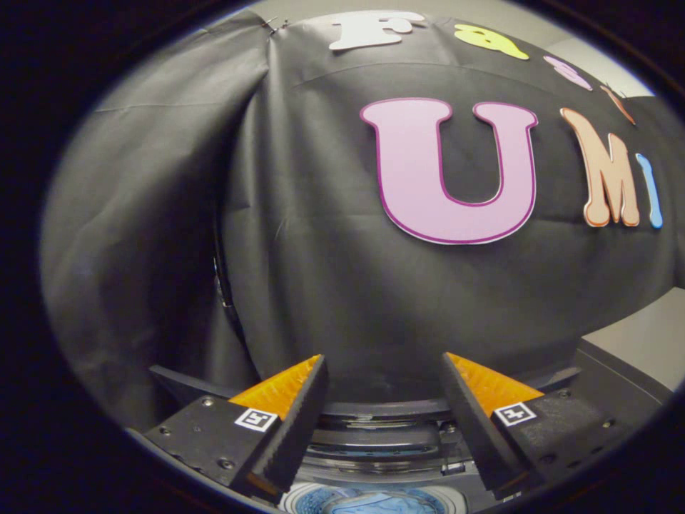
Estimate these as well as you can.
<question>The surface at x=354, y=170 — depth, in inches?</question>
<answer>13.9 in</answer>
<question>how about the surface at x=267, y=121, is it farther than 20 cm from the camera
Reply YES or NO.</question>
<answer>YES</answer>
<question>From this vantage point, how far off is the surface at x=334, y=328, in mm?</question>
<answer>388 mm</answer>
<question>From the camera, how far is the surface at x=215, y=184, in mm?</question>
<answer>323 mm</answer>
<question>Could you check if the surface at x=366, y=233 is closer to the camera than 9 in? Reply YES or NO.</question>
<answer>NO</answer>
